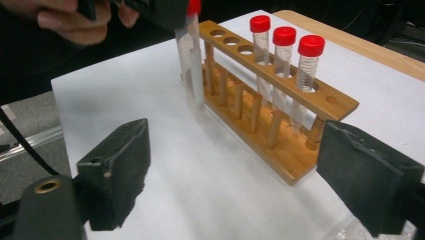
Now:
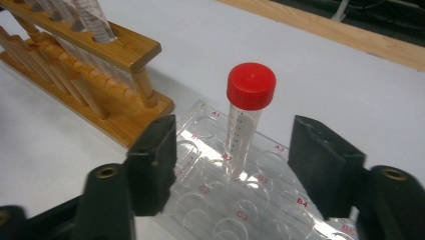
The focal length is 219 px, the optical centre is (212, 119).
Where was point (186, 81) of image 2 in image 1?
hidden
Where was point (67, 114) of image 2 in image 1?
[231, 134]
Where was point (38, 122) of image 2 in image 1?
[208, 135]
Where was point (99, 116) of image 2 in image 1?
[268, 146]
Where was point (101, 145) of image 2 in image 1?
[262, 171]
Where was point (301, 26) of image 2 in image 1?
out of view
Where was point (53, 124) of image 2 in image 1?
[220, 140]
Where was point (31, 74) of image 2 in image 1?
[207, 94]
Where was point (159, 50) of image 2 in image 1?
[356, 108]
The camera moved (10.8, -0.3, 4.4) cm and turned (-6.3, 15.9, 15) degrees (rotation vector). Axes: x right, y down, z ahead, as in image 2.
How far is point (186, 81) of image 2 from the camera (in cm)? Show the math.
Match in image 1: hidden, so can't triangulate
Estimated depth ≈ 27.2 cm
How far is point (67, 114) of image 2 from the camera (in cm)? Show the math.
Match in image 1: (231, 134)
Lens distortion: small
Corrected for the turn = (231, 134) rotated by (6.3, -15.9, -15) degrees = (170, 113)
Parallax in x = 170 - 67 = 103 px
Pixels from centre = 170 - 212 = -42 px
Depth = (focal length × move right - pixels from centre × move ahead) / parallax = (219 × 10.8 - (-42) × 4.4) / 103 = (2365.2 - (-184.8)) / 103 = 2550 / 103 = 24.8 cm
